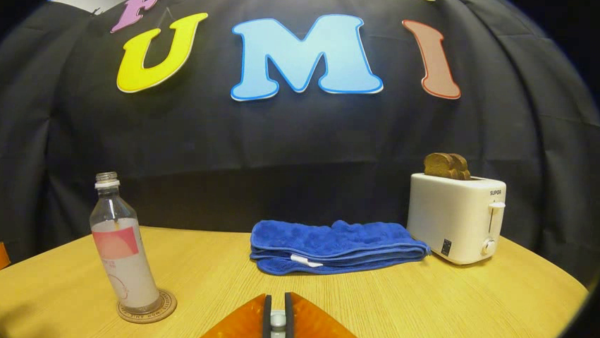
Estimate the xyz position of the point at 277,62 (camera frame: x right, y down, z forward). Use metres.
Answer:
(-0.052, -0.328, 0.546)

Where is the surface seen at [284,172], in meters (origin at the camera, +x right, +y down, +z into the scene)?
(-0.037, 0.009, 0.548)

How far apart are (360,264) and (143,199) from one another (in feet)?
2.074

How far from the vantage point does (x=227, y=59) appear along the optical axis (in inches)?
21.74

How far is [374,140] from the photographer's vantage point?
1.764 feet

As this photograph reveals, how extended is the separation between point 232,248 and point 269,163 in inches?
9.61

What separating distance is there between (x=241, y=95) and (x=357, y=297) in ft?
1.828

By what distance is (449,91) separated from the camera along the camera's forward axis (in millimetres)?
531

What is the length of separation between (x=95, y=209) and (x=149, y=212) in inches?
18.46

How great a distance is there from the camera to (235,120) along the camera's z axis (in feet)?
1.803

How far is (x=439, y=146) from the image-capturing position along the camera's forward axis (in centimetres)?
53.6

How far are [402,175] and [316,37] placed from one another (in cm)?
48.7

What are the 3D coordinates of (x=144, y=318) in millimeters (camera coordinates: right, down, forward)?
(-182, 195, 160)

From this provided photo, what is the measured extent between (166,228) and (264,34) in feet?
2.357

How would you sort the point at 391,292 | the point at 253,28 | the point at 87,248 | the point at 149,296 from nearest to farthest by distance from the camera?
the point at 149,296
the point at 391,292
the point at 87,248
the point at 253,28

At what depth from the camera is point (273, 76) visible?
1.793 feet

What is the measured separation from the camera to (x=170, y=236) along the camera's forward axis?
49.5 cm

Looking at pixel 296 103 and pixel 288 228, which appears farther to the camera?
pixel 296 103

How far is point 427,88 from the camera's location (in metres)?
0.533

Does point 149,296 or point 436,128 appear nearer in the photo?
point 149,296

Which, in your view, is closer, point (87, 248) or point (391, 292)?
point (391, 292)

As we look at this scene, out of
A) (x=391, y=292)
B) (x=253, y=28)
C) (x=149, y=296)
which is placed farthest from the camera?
(x=253, y=28)

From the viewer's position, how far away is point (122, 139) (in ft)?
1.827
